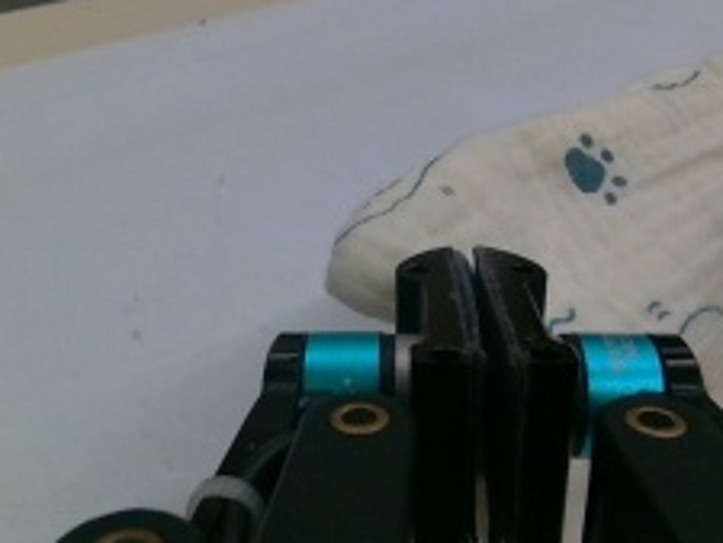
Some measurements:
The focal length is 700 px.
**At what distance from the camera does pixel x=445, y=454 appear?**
8.0 cm

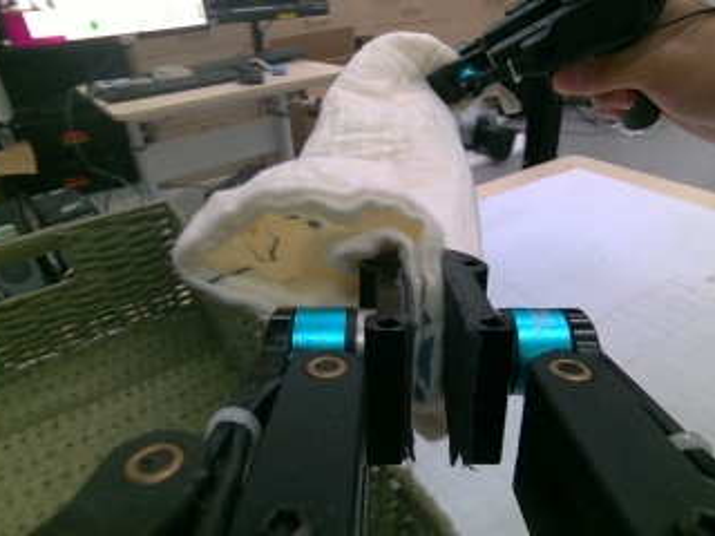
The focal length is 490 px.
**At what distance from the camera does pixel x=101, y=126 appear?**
248.7 cm

